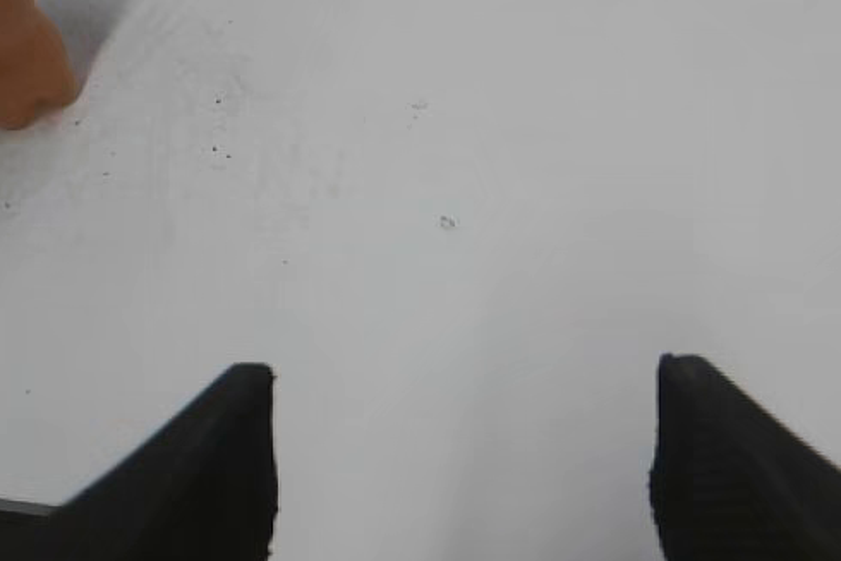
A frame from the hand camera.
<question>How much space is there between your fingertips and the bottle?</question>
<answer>0.406m</answer>
